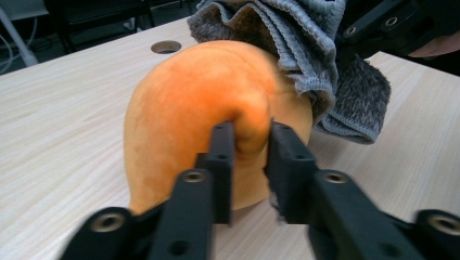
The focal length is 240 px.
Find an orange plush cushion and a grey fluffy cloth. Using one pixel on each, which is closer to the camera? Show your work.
Orange plush cushion: pixel (219, 83), depth: about 10.5 cm
Grey fluffy cloth: pixel (290, 27), depth: about 13.8 cm
Compare the depths: 10.5 < 13.8
Closer to the camera: orange plush cushion
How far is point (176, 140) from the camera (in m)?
0.112
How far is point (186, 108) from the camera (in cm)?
10.7
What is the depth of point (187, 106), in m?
0.107
